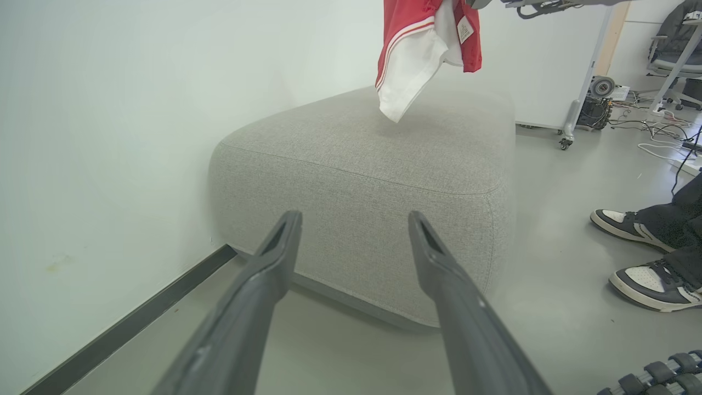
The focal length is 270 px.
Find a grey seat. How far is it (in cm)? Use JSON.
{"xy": [362, 165], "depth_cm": 39.1}
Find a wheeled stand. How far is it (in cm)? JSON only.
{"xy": [575, 93], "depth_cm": 145.7}
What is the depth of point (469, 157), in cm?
39.2
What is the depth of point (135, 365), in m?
0.448
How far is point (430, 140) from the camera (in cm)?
42.7
